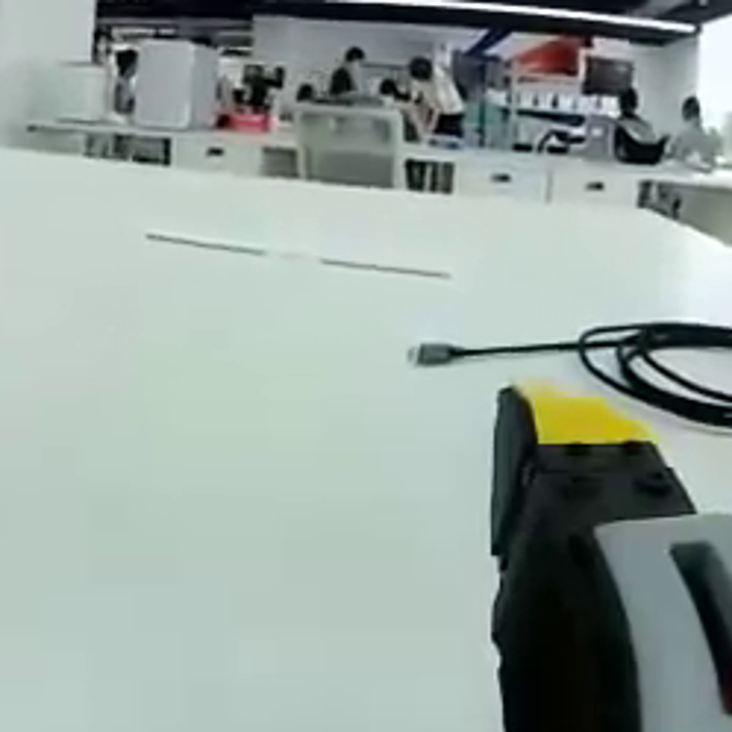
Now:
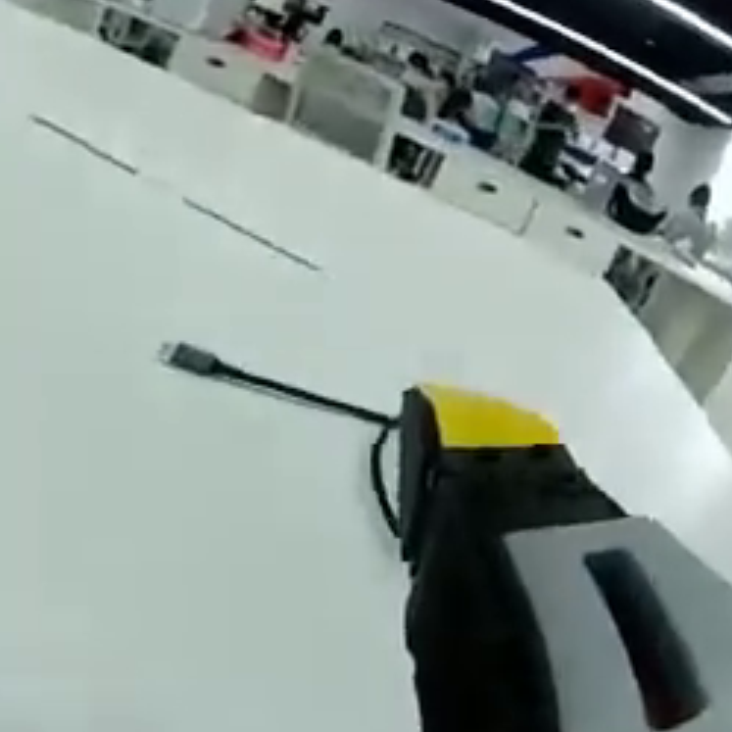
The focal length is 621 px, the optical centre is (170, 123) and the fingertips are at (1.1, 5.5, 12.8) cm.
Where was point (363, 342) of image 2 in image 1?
[523, 309]
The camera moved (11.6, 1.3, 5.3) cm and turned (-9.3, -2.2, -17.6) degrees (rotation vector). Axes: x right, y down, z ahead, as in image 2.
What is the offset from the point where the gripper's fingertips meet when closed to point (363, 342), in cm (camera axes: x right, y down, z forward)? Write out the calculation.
Same point in image 1: (523, 309)
Lens distortion: too large to triangulate
Depth by eye ≈ 35.8 cm
Right of the camera ≈ 12.0 cm
Down from the camera ≈ 13.7 cm
Offset = (right, down, depth) − fingertips = (12.0, 13.7, 35.8) − (1.1, 5.5, 12.8) = (10.9, 8.2, 23.0) cm
Would closing now pinch that exact spot? no
